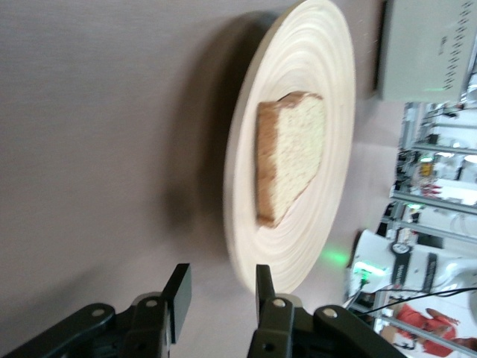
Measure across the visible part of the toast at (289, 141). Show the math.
Real size ≈ 11.6 cm
Opposite edges: (287, 212), (291, 92)
Size in the image = sqrt((291 - 287)^2 + (212 - 92)^2) = 120 px
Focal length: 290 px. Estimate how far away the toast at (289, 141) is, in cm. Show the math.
Distance from the camera = focal length * real size / size in the image = 290 * 11.6 / 120 = 28.0 cm
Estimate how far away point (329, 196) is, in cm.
42.9
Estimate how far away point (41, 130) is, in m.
0.132
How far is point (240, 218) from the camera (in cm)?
21.9
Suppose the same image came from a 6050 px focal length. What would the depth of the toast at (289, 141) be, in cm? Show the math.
Distance from the camera = focal length * real size / size in the image = 6050 * 11.6 / 120 = 584.8 cm
